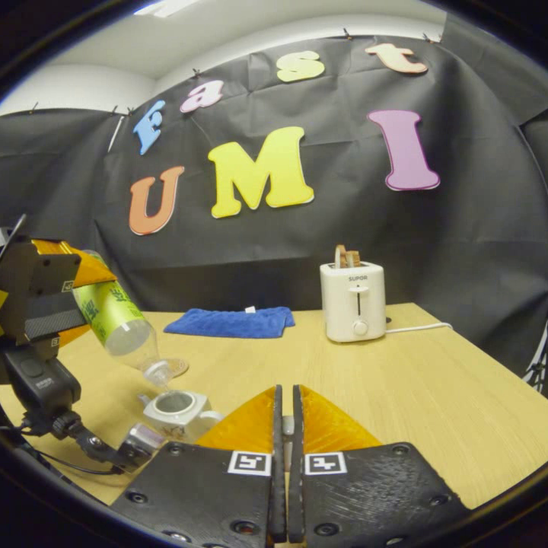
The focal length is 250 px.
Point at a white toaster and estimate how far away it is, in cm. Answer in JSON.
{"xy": [352, 286], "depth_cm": 46.5}
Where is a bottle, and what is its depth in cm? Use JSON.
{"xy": [122, 328], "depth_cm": 19.2}
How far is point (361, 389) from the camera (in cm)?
31.7
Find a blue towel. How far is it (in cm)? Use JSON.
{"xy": [202, 322], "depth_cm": 69.8}
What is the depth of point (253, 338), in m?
0.581
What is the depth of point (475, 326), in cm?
60.9
